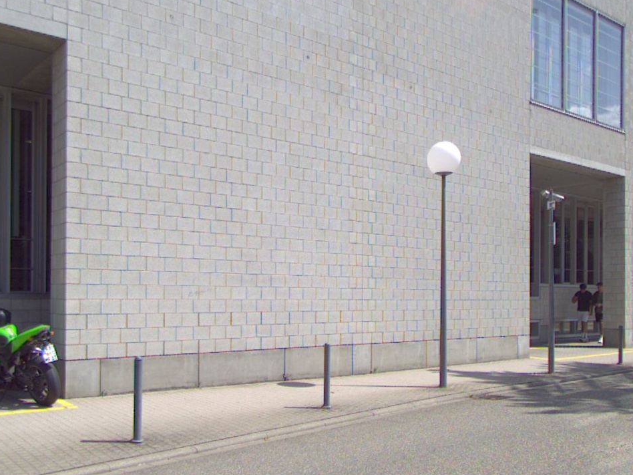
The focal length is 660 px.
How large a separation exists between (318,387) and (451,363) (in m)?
4.30

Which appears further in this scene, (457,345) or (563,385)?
(457,345)

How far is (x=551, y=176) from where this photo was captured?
2042 cm

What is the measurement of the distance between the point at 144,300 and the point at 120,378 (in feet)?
3.71

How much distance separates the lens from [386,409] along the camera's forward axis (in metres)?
8.58

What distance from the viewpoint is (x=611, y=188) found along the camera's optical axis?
19754mm

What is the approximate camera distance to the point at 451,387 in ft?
34.5

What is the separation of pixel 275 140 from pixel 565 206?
1483 cm

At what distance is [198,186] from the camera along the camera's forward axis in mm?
10120

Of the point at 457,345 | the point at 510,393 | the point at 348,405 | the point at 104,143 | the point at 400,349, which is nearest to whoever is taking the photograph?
the point at 348,405

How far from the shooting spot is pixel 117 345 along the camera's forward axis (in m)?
9.14

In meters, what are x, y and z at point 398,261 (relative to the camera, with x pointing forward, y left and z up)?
(13.16, -1.60, -0.47)

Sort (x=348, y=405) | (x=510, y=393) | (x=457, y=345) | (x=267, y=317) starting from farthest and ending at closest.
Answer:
(x=457, y=345)
(x=267, y=317)
(x=510, y=393)
(x=348, y=405)

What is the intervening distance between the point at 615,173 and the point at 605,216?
3.93 ft

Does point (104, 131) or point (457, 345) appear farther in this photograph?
point (457, 345)

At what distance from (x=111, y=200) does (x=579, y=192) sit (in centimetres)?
1873

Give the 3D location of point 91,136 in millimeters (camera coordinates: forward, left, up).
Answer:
(9102, 3152, 1344)

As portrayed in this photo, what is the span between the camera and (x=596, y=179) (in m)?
20.0

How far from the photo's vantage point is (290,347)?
11254 millimetres

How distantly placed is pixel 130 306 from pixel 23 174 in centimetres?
408

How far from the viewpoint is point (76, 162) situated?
8.95m

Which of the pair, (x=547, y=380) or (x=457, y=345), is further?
(x=457, y=345)

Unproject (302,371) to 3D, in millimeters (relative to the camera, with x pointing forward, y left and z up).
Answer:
(11364, 259, -2252)
